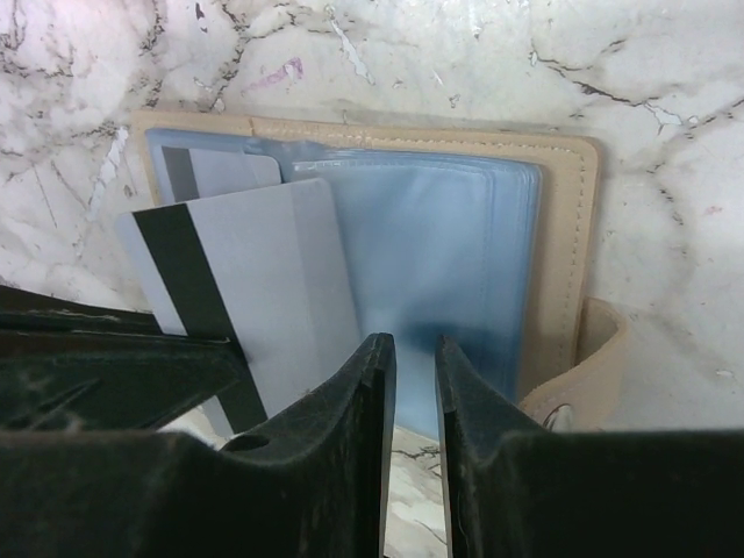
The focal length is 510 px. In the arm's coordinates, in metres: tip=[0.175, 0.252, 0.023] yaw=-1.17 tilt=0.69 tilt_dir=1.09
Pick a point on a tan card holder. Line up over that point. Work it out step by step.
Tan card holder: at (574, 340)
Where the gripper would land: (423, 338)
Gap right in the picture ≈ 0.044 m
Gap up in the picture ≈ 0.007 m
Picture right, in the arm's axes = (cos(yaw), sin(yaw)) = (cos(-1.17), sin(-1.17)) = (0.390, -0.921)
Picture up, in the arm's axes = (-sin(yaw), cos(yaw)) = (0.921, 0.390)
Move = gap right · picture right + gap up · picture up = 0.044 · (0.390, -0.921) + 0.007 · (0.921, 0.390) = (0.024, -0.038) m
Goal = tip + move = (0.175, 0.252) + (0.024, -0.038) = (0.199, 0.214) m
Length of the move = √(0.024² + (-0.038)²) = 0.045 m
Lined up to begin with (within 0.02 m)? 0.045 ≥ 0.02, so no
